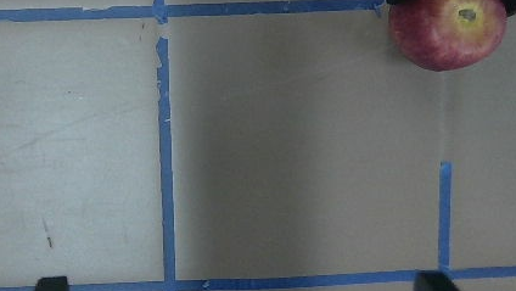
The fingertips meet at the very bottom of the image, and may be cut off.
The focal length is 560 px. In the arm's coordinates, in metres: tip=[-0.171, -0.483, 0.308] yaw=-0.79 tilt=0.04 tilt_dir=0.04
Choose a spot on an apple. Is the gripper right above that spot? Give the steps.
Apple: pixel (443, 29)
Where the gripper would land: (202, 121)
Offset right in the picture ≈ 0.172 m
Offset up in the picture ≈ 0.072 m
Picture right, in the arm's axes = (cos(yaw), sin(yaw)) = (cos(-0.79), sin(-0.79)) = (0.704, -0.710)
Picture up, in the arm's axes = (-sin(yaw), cos(yaw)) = (0.710, 0.704)
Move = offset right · picture right + offset up · picture up = 0.172 · (0.704, -0.710) + 0.072 · (0.710, 0.704) = (0.172, -0.071) m
Goal = tip + move = (-0.171, -0.483) + (0.172, -0.071) = (0.001, -0.554) m
Length of the move = √(0.172² + (-0.071)²) = 0.186 m
Lined up (within 0.02 m)? 0.186 ≥ 0.02, so no
